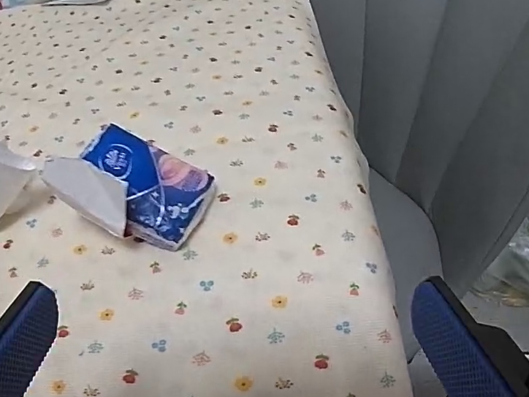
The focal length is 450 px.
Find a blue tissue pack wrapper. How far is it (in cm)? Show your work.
Location: (169, 194)
Edges: (81, 157), (200, 219)
Size in pixels = √((200 - 81)² + (219 - 157)²) = 134 px
Physical size ≈ 7.7 cm
Distance from the camera = focal length × physical size / size in pixels = 450 × 7.7 / 134 = 25.9 cm
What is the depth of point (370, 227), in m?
0.254
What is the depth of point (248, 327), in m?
0.209
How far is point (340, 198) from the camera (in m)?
0.268
